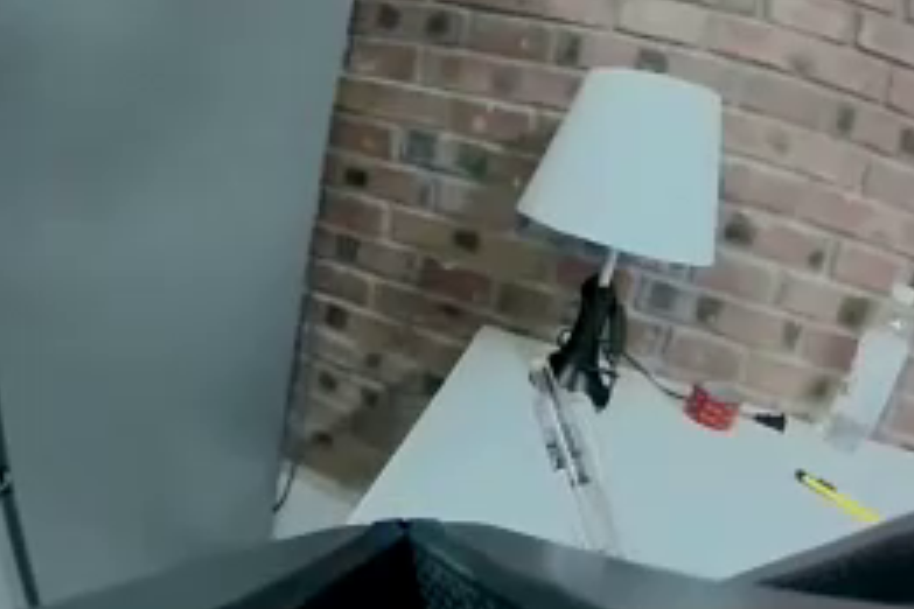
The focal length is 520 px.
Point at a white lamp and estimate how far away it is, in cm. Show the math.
Location: (635, 166)
Edge pixels: (529, 181), (687, 265)
Apparent size = √((687 − 529)² + (265 − 181)²) = 179 px
True size ≈ 17.6 cm
Depth = focal length × true size ÷ apparent size = 520 × 17.6 ÷ 179 = 51.1 cm
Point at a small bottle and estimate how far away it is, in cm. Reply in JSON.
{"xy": [884, 348], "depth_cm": 51.5}
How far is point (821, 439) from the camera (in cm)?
56.7
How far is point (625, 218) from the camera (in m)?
0.46
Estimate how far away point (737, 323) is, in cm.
63.7
